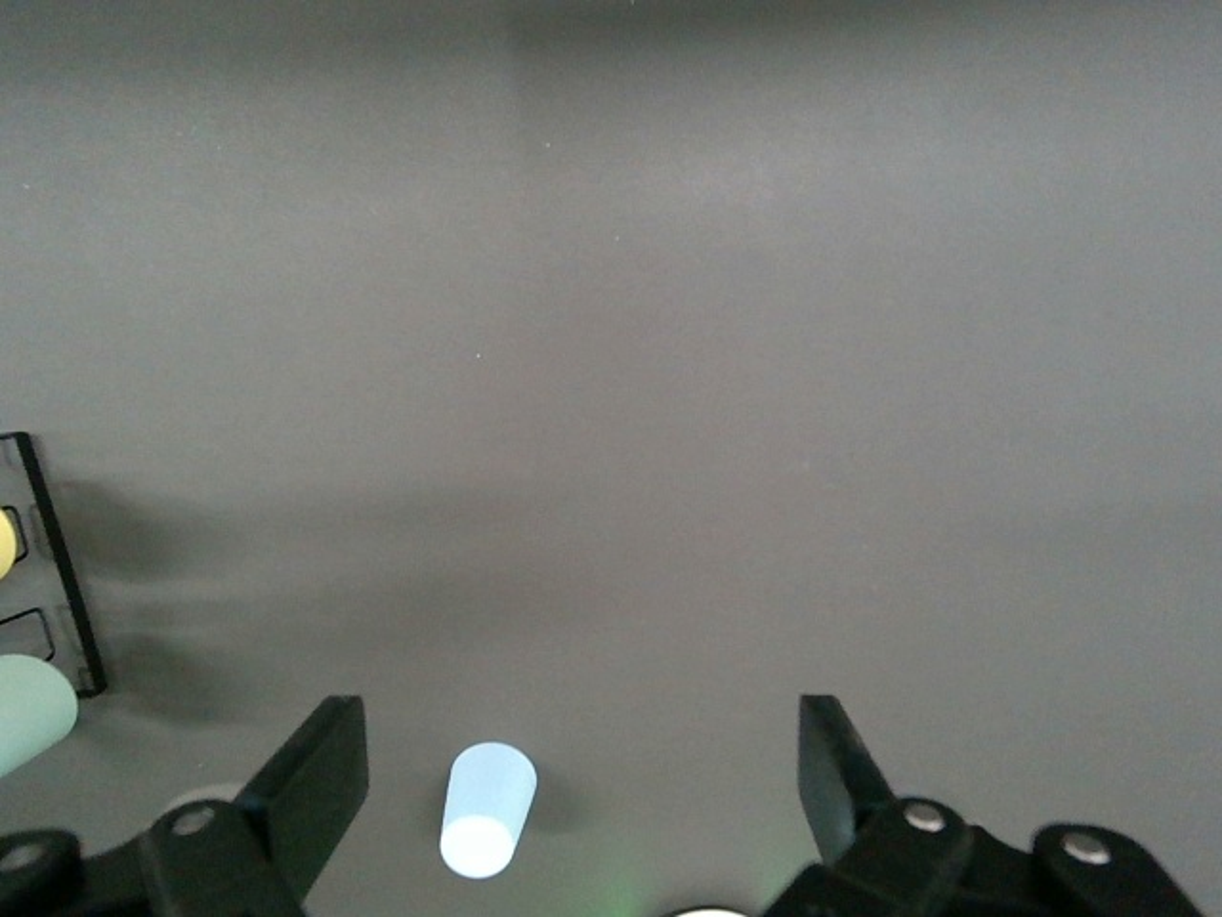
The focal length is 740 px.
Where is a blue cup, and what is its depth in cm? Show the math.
Location: (489, 807)
Edges: (469, 876), (502, 743)
Size in the image = sqrt((502 - 469)^2 + (876 - 743)^2) = 137 px
True size ≈ 10.6 cm
Depth = focal length * true size / size in the image = 740 * 10.6 / 137 = 57.3 cm
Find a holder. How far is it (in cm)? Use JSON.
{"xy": [48, 566], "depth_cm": 59.5}
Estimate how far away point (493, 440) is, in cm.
57.4
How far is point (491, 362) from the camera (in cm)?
55.9
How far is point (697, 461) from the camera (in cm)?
58.0
